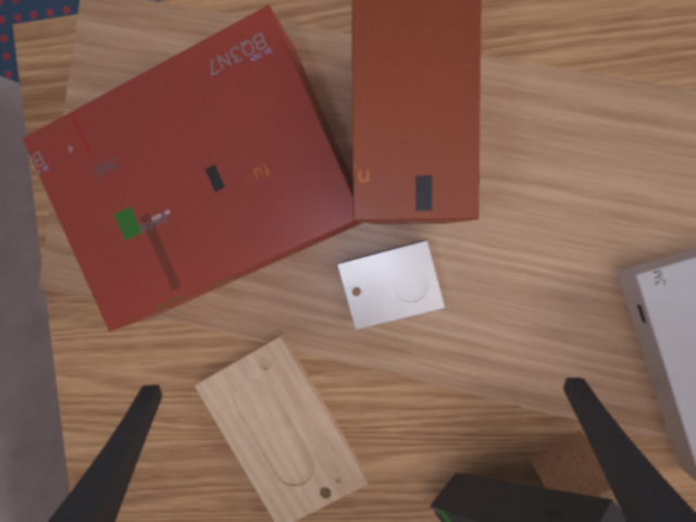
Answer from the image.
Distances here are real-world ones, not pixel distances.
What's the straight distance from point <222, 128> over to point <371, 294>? 7 inches.
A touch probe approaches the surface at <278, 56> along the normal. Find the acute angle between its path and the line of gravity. 0°.
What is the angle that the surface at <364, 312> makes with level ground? 0°.
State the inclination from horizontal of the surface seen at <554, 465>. 90°.
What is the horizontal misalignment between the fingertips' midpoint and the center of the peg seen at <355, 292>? 1 inch.
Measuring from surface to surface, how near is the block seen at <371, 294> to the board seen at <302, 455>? 3 inches.
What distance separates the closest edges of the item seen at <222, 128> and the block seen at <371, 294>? 1 inch.
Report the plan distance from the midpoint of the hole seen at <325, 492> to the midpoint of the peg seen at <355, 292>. 8 inches.
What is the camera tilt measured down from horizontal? 82°.
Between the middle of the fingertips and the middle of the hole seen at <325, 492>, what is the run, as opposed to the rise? 8 inches.
